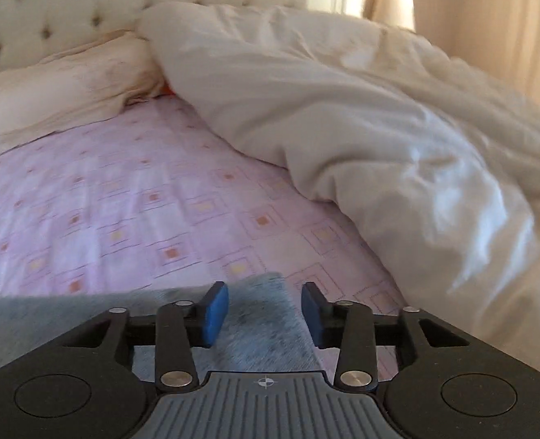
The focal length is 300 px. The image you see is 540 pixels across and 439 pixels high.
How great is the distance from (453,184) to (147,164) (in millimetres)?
315

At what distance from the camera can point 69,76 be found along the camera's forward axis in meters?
0.429

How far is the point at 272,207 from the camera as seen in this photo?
0.282 meters

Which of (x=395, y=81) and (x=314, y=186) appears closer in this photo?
(x=314, y=186)

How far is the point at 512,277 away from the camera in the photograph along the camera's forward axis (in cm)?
14.7

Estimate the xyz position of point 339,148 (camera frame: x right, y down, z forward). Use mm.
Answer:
(61, -62, 258)

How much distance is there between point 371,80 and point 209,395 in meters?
0.397

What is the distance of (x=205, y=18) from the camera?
1.454 ft

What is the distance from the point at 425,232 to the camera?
0.182 m

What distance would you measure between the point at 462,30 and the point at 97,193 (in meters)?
1.870

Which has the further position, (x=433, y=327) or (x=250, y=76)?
(x=250, y=76)

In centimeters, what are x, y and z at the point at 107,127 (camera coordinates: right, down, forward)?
(-26.1, -14.9, 42.6)

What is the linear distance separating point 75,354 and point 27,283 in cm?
19.4

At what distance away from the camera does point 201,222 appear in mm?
259

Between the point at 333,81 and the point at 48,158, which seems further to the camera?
the point at 48,158

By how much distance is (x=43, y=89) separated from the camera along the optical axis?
406 mm

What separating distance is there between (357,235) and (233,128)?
0.645 feet

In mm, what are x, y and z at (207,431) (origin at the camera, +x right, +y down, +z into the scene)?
(-11, 36, 42)

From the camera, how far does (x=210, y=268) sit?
21.8cm

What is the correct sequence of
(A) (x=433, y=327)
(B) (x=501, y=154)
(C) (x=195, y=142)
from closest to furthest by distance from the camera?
(A) (x=433, y=327) < (B) (x=501, y=154) < (C) (x=195, y=142)

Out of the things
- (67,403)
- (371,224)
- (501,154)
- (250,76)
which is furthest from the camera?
(250,76)

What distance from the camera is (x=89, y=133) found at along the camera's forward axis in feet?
1.336

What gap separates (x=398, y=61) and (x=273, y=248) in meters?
0.547
